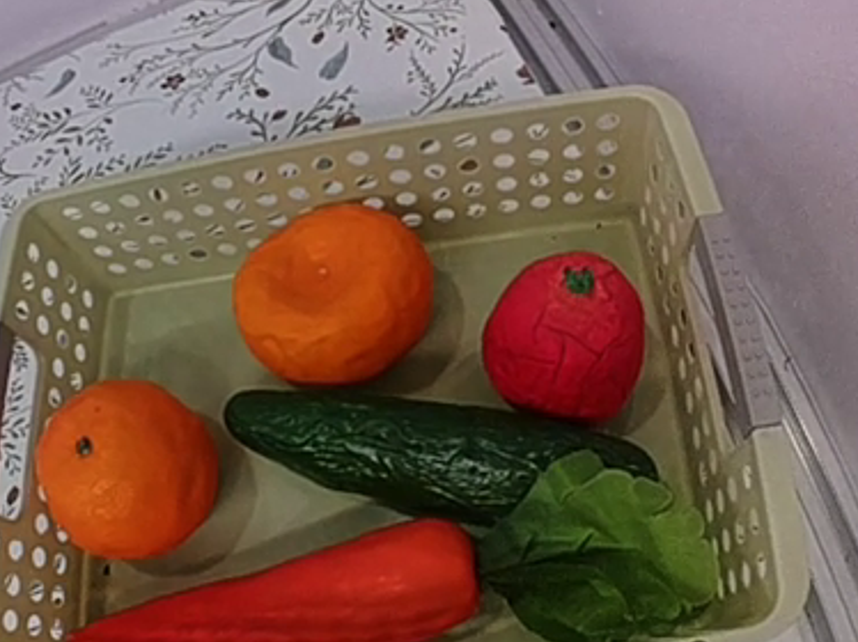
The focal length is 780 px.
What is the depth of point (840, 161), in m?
0.25
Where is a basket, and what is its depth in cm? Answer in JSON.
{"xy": [347, 166], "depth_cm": 32.3}
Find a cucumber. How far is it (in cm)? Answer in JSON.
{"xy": [398, 450], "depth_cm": 28.7}
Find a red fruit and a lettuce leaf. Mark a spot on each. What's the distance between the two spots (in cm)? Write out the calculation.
Red fruit: at (563, 335), depth ≈ 26.5 cm
Lettuce leaf: at (599, 549), depth ≈ 25.3 cm
Difference in the image plane ≈ 7.6 cm
Depth difference = 26.5 − 25.3 = 1.2 cm
Total distance = √(difference in the image plane² + depth difference²) = √(7.6² + 1.2²) = 7.7 cm
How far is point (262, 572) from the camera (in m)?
0.28
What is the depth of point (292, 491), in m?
0.33
